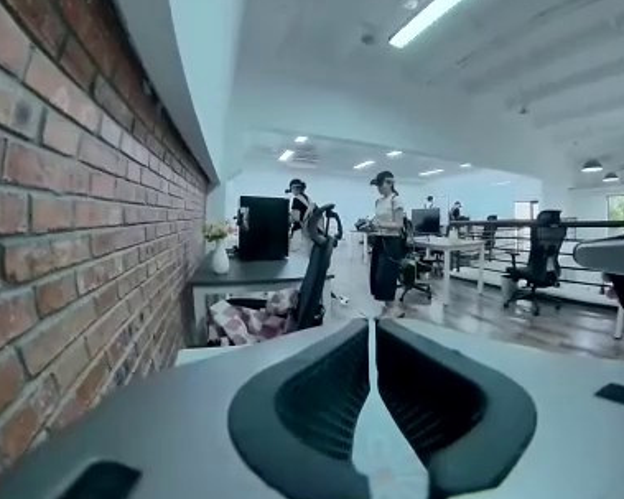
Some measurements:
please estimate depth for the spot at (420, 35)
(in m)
Approximately 2.06 m.

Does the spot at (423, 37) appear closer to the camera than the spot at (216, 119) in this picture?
No.

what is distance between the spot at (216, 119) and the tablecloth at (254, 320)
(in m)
Approximately 1.16 m.

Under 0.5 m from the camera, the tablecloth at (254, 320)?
No.

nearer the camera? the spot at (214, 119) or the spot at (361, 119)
The spot at (214, 119).

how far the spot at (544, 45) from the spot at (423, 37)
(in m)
Approximately 1.71 m.

